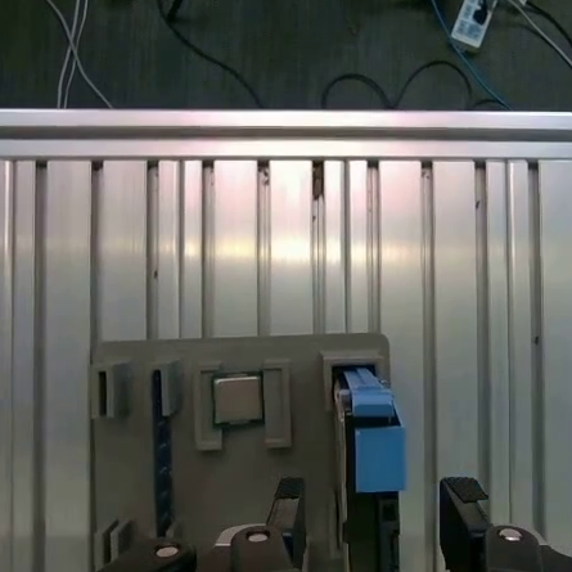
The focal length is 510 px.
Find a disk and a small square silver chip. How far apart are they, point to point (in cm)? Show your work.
Disk: pixel (370, 433), depth ~ 20.7 cm
Small square silver chip: pixel (235, 400), depth ~ 34.6 cm
Offset in the image plane ~ 8.5 cm
Depth offset = 34.6 - 20.7 = 13.9 cm
Distance = sqrt(offset in the image plane**2 + depth offset**2) = sqrt(8.5**2 + 13.9**2) = 16.3 cm
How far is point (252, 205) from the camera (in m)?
0.369
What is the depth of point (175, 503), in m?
0.352
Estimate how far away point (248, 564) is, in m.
0.098
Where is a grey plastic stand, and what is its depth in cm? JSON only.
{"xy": [305, 356], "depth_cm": 35.7}
